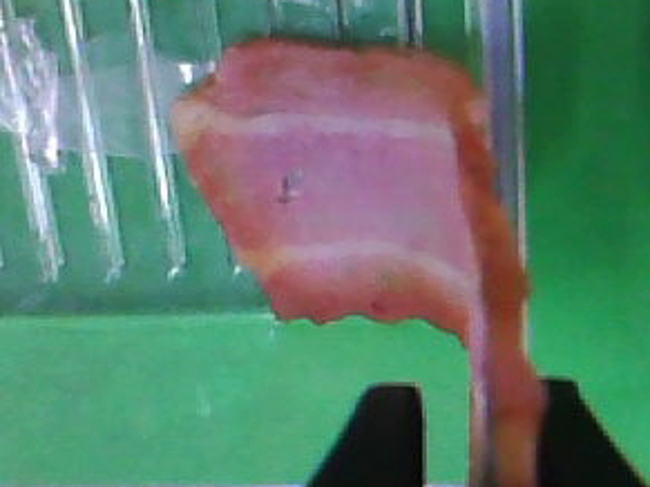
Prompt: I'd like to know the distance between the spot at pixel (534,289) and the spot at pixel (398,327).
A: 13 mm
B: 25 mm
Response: B

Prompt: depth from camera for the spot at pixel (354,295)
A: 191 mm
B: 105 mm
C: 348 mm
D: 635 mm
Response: A

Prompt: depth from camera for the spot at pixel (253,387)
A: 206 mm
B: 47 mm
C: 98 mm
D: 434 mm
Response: A

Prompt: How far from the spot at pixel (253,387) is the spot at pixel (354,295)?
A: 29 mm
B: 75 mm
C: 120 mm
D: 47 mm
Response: A

